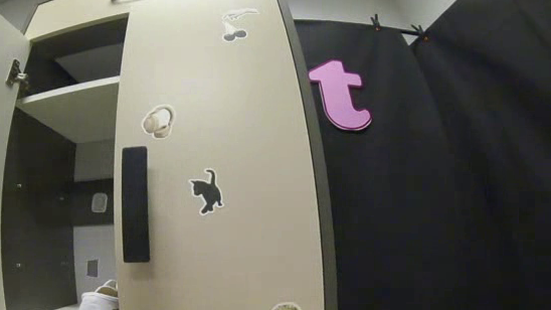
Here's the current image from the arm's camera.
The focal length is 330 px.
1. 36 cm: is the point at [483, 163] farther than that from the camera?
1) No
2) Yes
2
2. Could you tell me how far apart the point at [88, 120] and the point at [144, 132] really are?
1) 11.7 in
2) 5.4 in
1
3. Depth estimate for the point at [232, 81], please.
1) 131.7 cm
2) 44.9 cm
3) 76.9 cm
2
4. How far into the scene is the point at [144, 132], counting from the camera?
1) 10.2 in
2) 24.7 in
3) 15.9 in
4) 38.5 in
3
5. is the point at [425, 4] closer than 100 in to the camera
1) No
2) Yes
2
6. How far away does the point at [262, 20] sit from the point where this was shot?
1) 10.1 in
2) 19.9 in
2
